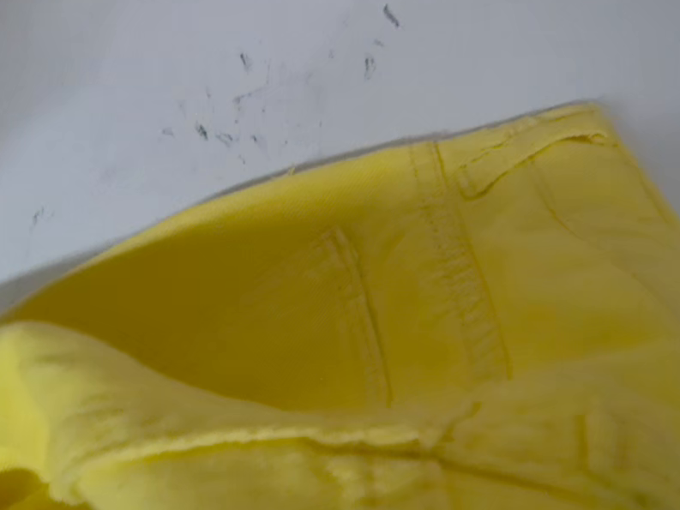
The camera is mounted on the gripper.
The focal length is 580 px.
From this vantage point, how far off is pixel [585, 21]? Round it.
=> 0.23 m
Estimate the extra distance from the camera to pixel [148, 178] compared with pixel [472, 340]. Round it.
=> 0.09 m
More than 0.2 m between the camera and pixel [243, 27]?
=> yes
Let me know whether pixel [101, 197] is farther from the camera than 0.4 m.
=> no
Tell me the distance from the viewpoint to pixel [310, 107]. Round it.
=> 0.26 m
